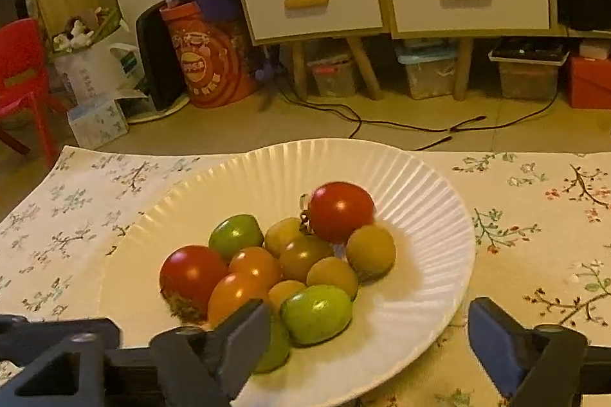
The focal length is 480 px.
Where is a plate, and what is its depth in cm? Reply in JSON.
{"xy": [402, 311], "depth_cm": 22.1}
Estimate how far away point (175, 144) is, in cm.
127.6
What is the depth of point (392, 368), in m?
0.18
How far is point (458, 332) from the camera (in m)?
0.23
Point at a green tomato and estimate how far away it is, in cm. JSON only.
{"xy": [316, 314], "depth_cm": 22.0}
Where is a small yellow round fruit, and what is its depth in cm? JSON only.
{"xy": [331, 271], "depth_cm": 24.3}
